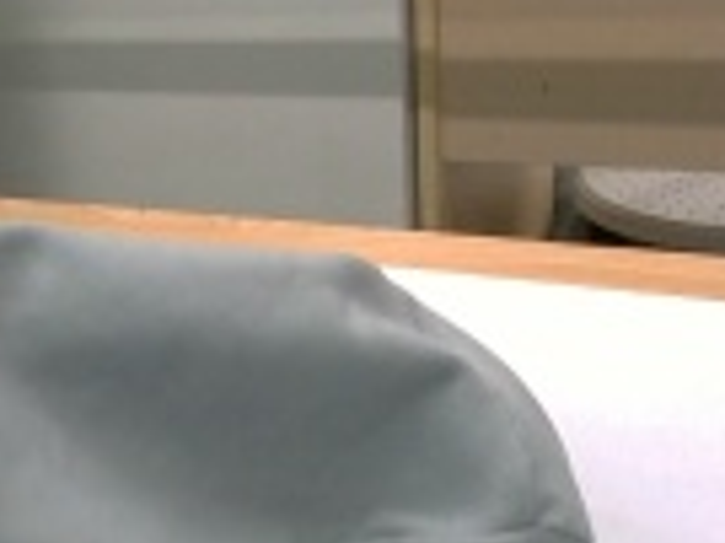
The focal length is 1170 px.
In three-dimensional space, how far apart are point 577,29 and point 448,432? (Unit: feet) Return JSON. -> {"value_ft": 4.5}
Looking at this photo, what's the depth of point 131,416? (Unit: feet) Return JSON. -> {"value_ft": 0.7}
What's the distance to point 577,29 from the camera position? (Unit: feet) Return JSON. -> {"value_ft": 5.1}
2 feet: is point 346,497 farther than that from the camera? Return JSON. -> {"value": false}
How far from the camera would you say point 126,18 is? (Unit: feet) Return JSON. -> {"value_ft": 5.7}
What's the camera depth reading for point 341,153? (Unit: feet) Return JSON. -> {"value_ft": 5.6}
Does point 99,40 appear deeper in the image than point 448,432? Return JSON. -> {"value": true}
